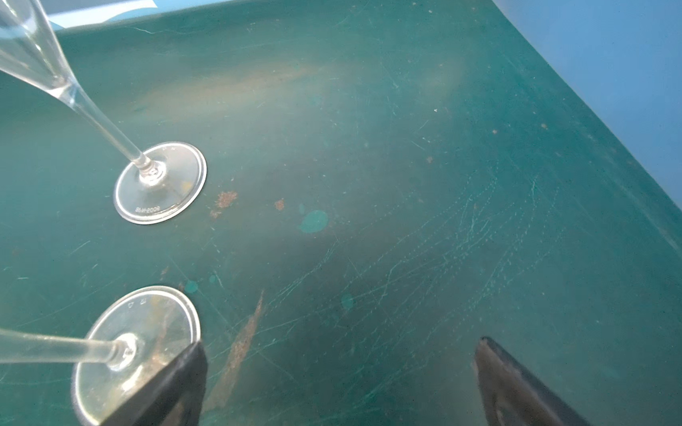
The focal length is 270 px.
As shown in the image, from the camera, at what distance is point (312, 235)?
0.180 metres

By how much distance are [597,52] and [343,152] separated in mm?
257

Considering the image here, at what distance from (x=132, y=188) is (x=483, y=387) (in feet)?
0.797

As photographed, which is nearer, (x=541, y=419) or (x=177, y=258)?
(x=541, y=419)

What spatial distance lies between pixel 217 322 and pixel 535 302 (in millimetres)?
183

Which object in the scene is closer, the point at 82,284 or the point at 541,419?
the point at 541,419

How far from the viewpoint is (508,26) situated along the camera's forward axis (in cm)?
27.1

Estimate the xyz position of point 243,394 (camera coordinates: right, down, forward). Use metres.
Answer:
(-0.051, 0.088, 0.143)

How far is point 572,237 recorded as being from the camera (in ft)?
0.568

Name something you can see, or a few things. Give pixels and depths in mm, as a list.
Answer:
- green desk (405, 188): 192 mm
- champagne flute (131, 345): 152 mm

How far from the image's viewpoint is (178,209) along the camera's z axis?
7.55 inches

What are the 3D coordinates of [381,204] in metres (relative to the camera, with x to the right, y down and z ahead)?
(0.028, -0.006, 0.188)

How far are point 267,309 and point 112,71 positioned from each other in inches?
11.36

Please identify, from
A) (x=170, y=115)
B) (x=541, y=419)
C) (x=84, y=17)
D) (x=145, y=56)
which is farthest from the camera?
(x=84, y=17)

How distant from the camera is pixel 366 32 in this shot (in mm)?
275

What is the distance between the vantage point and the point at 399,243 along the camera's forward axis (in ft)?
0.576

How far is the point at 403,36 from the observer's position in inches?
10.58

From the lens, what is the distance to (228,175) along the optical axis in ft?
0.667
